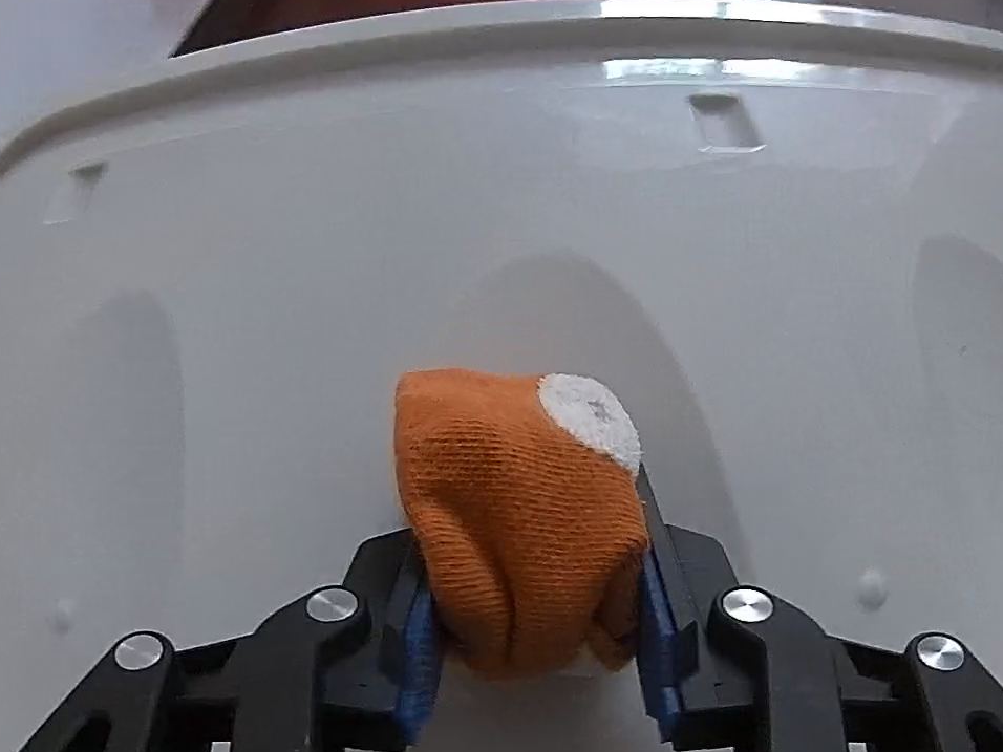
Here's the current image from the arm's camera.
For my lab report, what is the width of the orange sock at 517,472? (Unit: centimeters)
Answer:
I'd say 3.4 cm.
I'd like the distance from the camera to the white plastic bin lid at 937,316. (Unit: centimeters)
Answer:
Depth: 15.0 cm.
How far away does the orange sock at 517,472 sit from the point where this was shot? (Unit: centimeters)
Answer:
9.3 cm from the camera.
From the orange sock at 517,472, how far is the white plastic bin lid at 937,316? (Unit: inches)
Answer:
4.9 in or so.
